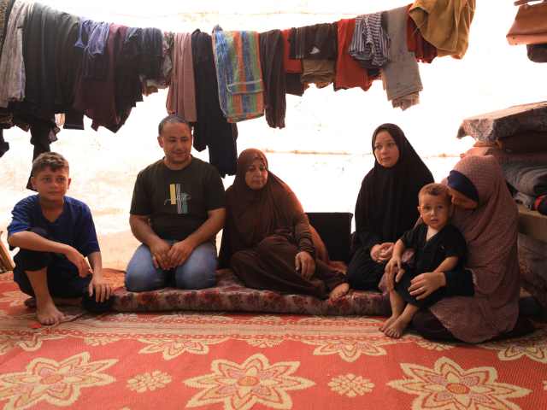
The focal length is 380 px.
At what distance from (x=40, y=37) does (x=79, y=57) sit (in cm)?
30

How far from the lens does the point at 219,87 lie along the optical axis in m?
2.90

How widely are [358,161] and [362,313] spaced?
1879mm

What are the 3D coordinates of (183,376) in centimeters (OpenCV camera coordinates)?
(-36, 68, 151)

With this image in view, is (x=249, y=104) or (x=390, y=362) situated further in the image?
(x=249, y=104)

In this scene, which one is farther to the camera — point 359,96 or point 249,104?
point 359,96

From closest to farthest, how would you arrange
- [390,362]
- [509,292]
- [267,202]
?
[390,362] → [509,292] → [267,202]

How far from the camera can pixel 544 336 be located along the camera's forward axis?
6.04 ft

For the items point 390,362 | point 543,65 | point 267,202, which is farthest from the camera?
point 543,65

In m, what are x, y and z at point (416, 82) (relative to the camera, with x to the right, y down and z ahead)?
(1.02, -0.87, 2.69)

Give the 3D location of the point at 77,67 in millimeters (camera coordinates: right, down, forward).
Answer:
(-1503, -1057, 2906)

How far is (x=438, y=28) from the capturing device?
8.62ft

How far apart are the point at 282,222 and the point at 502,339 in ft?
5.01

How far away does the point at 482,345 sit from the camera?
5.77ft

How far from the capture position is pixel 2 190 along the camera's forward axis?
3.80 metres

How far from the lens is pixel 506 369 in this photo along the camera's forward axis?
5.00 feet

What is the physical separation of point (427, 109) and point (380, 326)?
243 centimetres

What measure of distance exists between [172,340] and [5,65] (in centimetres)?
244

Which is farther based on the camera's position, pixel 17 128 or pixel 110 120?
pixel 17 128

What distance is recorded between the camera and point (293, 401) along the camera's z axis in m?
1.33

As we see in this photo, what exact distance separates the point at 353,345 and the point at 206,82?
2238mm

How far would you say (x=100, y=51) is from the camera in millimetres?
2779

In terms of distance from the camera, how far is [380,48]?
2.70 meters
